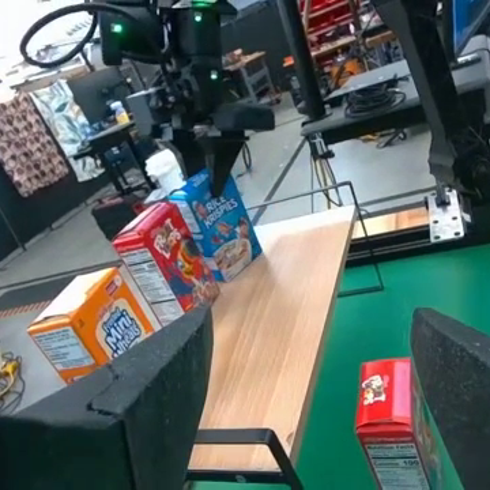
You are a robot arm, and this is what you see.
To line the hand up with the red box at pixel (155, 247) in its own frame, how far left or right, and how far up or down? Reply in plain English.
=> To center the red box at pixel (155, 247) on the tool axis, the gripper moves 5.0 inches left and 3.6 inches down.
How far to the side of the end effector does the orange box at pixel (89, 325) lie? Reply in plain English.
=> Roughly 5.8 inches left for the orange box at pixel (89, 325).
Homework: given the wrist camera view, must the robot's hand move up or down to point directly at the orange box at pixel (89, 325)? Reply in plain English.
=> Head down to aim at the orange box at pixel (89, 325).
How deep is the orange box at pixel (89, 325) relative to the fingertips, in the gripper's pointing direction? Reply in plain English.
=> 7.4 inches or so.
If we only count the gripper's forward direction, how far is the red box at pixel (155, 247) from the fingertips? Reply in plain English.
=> Estimated 12.5 inches.
